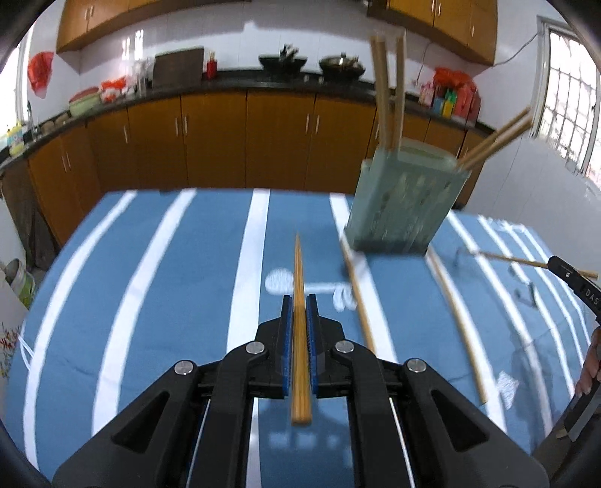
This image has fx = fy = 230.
The estimated distance from the surface at (419, 226) to the worktop at (169, 263) is 325 millimetres.
The camera is separated from the worktop at (169, 263) by 251 millimetres.
The camera depth at the surface at (227, 324) is 206 millimetres.
As the crow flies, the surface at (283, 67) to the surface at (329, 245) is 1334 millimetres.
For the surface at (99, 243) versus the surface at (350, 72), closer to the camera is the surface at (99, 243).
The surface at (144, 375) and the surface at (99, 243) are 227 millimetres apart.
Between the surface at (419, 226) and the surface at (144, 375), the one closer to the camera is the surface at (144, 375).
